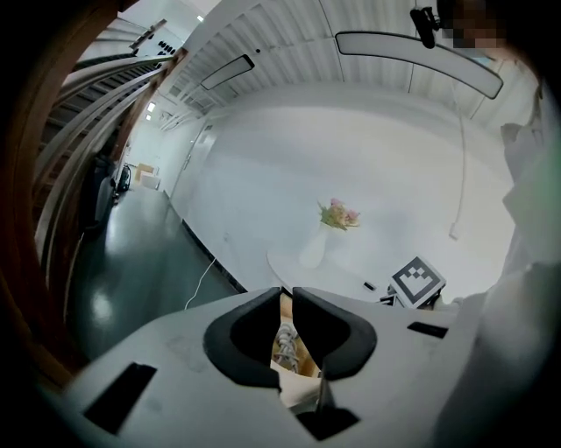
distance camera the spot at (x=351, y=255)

About 0.82 m

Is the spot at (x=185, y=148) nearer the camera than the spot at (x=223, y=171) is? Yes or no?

No

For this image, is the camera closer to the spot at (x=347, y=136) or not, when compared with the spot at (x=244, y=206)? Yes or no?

Yes

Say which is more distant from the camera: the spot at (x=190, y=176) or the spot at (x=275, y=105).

The spot at (x=190, y=176)

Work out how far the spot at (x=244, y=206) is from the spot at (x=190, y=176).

About 1.63 m

